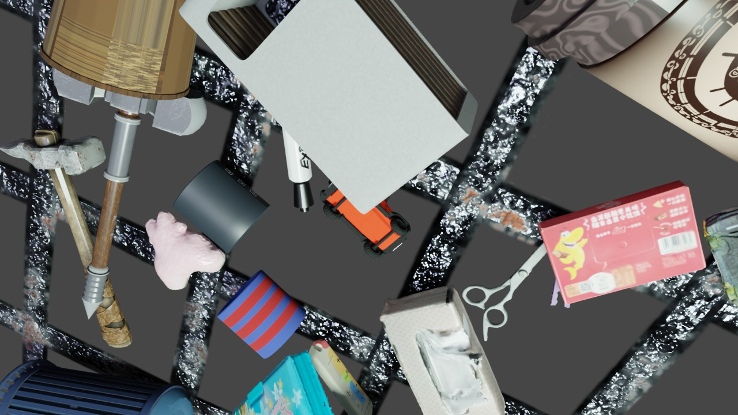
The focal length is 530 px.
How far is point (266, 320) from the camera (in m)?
0.614
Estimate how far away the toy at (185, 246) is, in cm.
64.2
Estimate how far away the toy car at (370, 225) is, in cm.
55.7
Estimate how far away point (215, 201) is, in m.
0.566
